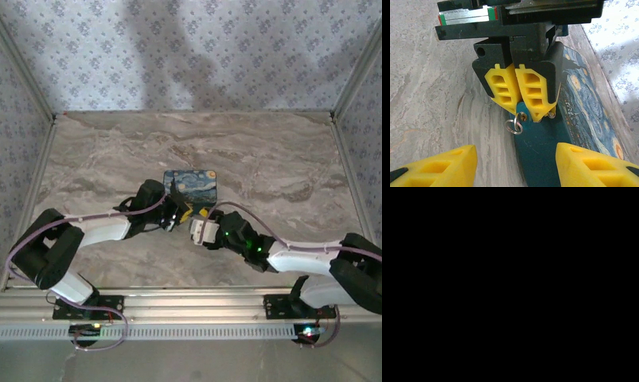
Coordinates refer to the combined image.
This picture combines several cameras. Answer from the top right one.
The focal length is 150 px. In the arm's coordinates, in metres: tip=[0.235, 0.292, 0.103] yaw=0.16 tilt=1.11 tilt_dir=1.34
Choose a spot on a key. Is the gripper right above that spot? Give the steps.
Key: pixel (523, 115)
Going straight down, the gripper lands at: (464, 164)
Error right in the picture ~ 0.023 m
Error up in the picture ~ 0.036 m
Picture right, in the arm's axes = (cos(yaw), sin(yaw)) = (cos(0.16), sin(0.16)) = (0.987, 0.159)
Picture up, in the arm's axes = (-sin(yaw), cos(yaw)) = (-0.159, 0.987)
Move = error right * picture right + error up * picture up = 0.023 * (0.987, 0.159) + 0.036 * (-0.159, 0.987) = (0.017, 0.039) m
Goal = tip + move = (0.235, 0.292) + (0.017, 0.039) = (0.252, 0.331) m
Length of the move = sqrt(0.017**2 + 0.039**2) = 0.043 m
Lined up (within 0.02 m)? 0.043 >= 0.02, so no
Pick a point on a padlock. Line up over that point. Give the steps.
Padlock: pixel (523, 107)
Going straight down, the gripper lands at: (464, 164)
Error right in the picture ~ 0.015 m
Error up in the picture ~ 0.038 m
Picture right, in the arm's axes = (cos(yaw), sin(yaw)) = (cos(0.16), sin(0.16)) = (0.987, 0.159)
Picture up, in the arm's axes = (-sin(yaw), cos(yaw)) = (-0.159, 0.987)
Move = error right * picture right + error up * picture up = 0.015 * (0.987, 0.159) + 0.038 * (-0.159, 0.987) = (0.009, 0.040) m
Goal = tip + move = (0.235, 0.292) + (0.009, 0.040) = (0.244, 0.332) m
Length of the move = sqrt(0.009**2 + 0.040**2) = 0.041 m
Lined up before the move (within 0.02 m)? 0.041 >= 0.02, so no
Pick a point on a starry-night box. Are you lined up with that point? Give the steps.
Starry-night box: pixel (584, 117)
Going straight down, the gripper lands at: (464, 164)
Error right in the picture ~ 0.104 m
Error up in the picture ~ 0.048 m
Picture right, in the arm's axes = (cos(yaw), sin(yaw)) = (cos(0.16), sin(0.16)) = (0.987, 0.159)
Picture up, in the arm's axes = (-sin(yaw), cos(yaw)) = (-0.159, 0.987)
Move = error right * picture right + error up * picture up = 0.104 * (0.987, 0.159) + 0.048 * (-0.159, 0.987) = (0.095, 0.064) m
Goal = tip + move = (0.235, 0.292) + (0.095, 0.064) = (0.330, 0.356) m
Length of the move = sqrt(0.095**2 + 0.064**2) = 0.115 m
Lined up (within 0.02 m)? 0.115 >= 0.02, so no
